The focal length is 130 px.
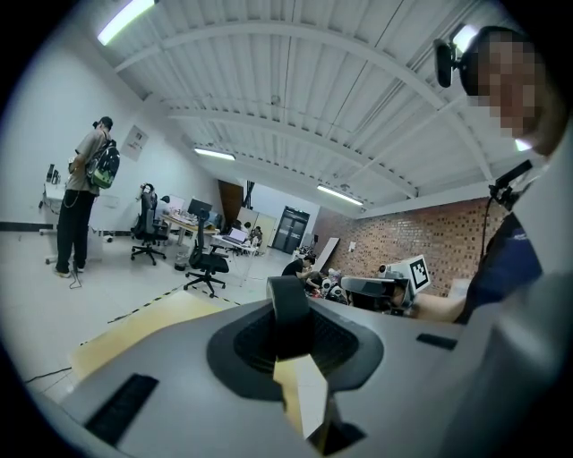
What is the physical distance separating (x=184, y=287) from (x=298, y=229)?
4.754m

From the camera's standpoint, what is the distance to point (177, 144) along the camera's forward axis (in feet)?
8.559

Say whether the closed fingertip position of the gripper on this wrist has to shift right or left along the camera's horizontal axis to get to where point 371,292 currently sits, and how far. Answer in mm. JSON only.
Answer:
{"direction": "right", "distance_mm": 130}

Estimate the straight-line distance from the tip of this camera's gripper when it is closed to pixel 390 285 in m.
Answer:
0.196

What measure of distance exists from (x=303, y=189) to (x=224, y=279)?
317.2cm

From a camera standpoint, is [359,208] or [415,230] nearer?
[415,230]

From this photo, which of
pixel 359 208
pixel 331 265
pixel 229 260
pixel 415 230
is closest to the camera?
pixel 415 230

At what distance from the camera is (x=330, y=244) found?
526.1cm

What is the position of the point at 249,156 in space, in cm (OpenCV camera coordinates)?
(-111.0, -207.2, 340.1)

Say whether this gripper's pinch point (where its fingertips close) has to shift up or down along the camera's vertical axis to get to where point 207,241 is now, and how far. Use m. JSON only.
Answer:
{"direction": "down", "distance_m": 0.168}

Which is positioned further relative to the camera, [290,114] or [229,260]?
[229,260]

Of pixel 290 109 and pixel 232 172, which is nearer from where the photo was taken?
pixel 290 109

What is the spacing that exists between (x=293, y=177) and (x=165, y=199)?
10.793 feet

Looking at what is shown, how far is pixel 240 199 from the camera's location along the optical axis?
537.3 cm

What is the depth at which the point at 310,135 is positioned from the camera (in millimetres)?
1936

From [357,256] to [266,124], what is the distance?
3.727 metres

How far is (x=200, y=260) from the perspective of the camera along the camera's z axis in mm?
1676

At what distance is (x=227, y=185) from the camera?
5.221m

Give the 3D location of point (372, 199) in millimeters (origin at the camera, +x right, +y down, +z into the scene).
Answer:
(2316, -896, 3431)

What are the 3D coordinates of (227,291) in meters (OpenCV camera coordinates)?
(-1.017, 0.985, 2.028)

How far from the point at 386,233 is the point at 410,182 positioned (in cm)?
121.6

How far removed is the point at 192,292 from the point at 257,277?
1.664m

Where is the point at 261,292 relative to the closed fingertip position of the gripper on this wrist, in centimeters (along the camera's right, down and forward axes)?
(-54.0, 111.3, 235.5)

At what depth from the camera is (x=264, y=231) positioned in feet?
18.266

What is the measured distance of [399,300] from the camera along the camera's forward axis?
0.616 feet

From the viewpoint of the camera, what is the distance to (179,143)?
2.661m

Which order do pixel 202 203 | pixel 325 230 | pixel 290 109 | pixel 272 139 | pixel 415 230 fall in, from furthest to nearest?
pixel 325 230 > pixel 202 203 > pixel 272 139 > pixel 415 230 > pixel 290 109
